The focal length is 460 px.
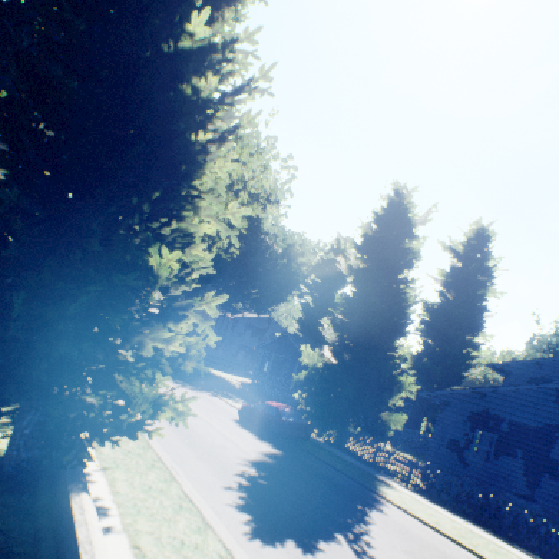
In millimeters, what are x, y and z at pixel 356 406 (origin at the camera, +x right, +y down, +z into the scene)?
(4242, 7067, 24736)

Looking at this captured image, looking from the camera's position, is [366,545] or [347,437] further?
[347,437]

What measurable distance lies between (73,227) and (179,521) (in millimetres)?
6261

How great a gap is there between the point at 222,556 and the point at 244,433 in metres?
13.8

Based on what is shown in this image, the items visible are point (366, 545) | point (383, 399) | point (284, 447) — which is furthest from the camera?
point (383, 399)

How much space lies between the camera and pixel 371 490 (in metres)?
17.5

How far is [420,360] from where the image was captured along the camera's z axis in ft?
166

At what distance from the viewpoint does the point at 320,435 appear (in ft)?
88.7

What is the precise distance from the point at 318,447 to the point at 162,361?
14.6 metres

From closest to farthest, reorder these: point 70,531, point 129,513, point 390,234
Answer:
point 70,531
point 129,513
point 390,234

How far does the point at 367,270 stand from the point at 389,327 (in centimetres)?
353

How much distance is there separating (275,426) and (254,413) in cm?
216

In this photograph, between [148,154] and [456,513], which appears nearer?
[148,154]

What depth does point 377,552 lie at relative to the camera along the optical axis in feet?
36.0

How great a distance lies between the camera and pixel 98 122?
936 centimetres

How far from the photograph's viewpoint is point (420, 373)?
4772 centimetres

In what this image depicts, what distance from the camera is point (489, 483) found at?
21598mm

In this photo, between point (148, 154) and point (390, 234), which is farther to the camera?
point (390, 234)

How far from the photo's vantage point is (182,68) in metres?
9.36

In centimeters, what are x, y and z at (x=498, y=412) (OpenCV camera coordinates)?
(1098, 672, 2249)

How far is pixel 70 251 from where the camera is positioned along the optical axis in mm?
8460

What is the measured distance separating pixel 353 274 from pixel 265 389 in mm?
20687

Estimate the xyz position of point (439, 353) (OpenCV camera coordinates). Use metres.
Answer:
(17.36, 8.18, 49.18)
